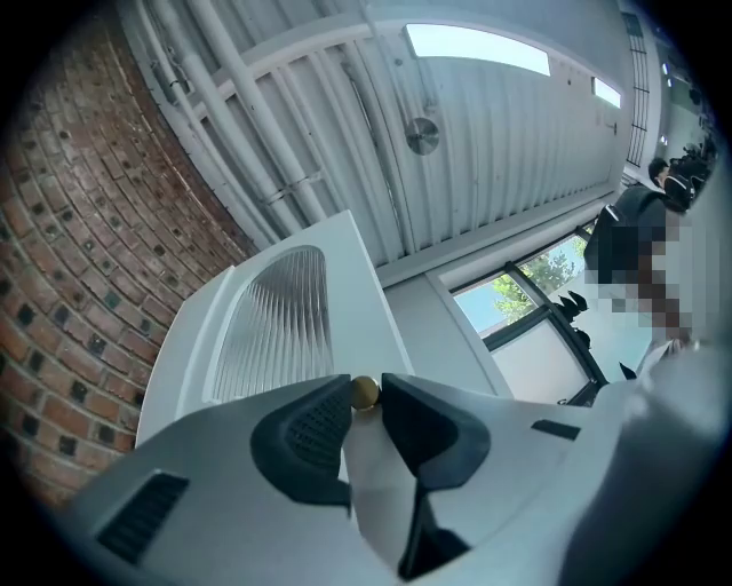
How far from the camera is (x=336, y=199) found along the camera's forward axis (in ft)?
4.578

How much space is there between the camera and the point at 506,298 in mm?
1830

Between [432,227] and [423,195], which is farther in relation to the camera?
[432,227]

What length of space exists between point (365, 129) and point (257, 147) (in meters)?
0.804

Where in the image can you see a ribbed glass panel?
[276, 326]

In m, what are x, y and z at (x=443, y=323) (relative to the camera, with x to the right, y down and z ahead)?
(0.695, 0.330, 1.491)

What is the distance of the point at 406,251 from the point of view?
6.387ft

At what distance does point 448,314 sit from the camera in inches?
60.26

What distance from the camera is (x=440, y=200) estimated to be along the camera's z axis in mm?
1546

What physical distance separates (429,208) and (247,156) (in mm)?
1564

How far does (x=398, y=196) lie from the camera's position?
1454mm

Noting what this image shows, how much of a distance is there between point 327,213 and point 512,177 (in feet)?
6.911

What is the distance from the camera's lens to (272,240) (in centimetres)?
111.8

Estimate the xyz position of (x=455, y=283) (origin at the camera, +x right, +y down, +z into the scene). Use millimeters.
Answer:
(1076, -51, 1965)

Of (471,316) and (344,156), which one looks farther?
(471,316)

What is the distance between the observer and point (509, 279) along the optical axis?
1956mm

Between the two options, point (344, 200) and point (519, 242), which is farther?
point (519, 242)

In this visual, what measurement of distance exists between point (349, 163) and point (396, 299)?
1379 mm
